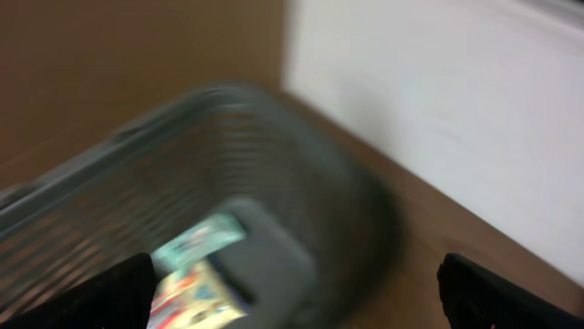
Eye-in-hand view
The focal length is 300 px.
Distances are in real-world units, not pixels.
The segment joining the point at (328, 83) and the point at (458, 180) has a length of 0.344 m.
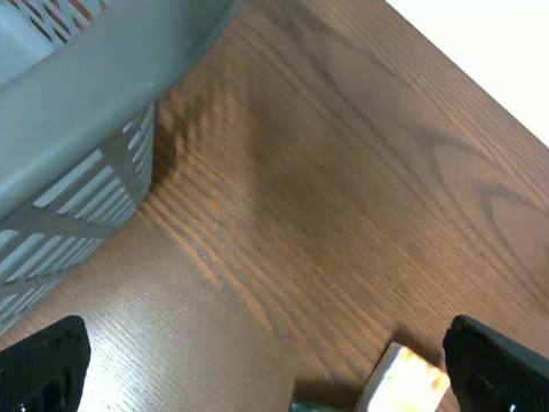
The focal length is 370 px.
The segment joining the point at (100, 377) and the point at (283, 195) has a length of 0.219 m.
